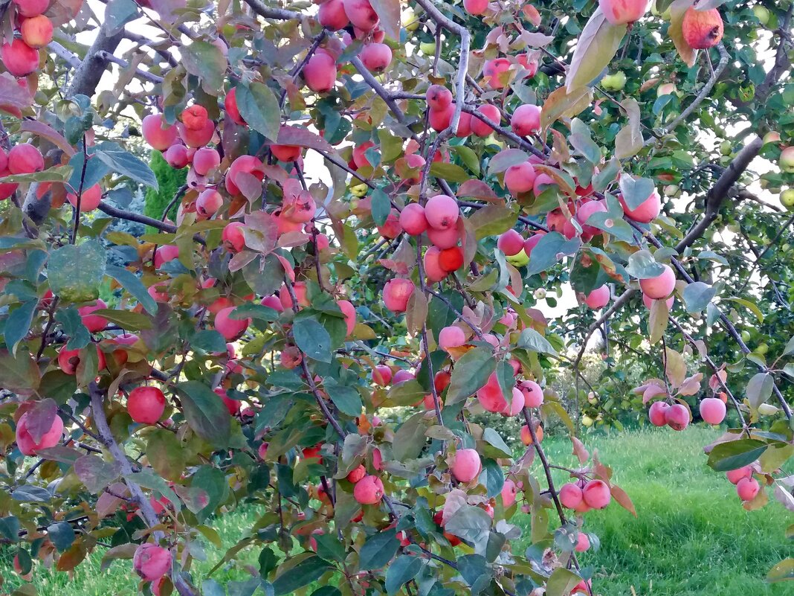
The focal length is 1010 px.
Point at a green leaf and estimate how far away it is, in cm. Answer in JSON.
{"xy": [593, 50], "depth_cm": 89.7}
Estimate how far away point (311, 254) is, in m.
1.242
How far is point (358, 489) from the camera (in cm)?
119.6
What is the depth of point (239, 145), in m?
1.196
